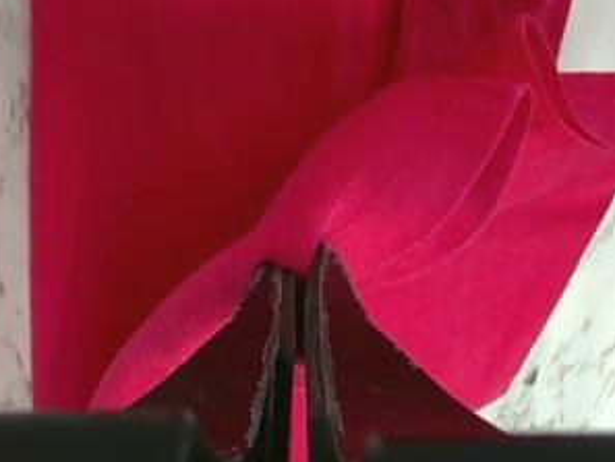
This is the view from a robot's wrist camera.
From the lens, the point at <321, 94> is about 9.6 in away.
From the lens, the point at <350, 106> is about 9.9 in away.
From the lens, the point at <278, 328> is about 4.2 in away.
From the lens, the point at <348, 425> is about 3.0 in away.
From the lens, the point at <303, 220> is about 6.3 in away.
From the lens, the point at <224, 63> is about 8.7 in away.
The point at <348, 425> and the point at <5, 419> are 1.8 in apart.
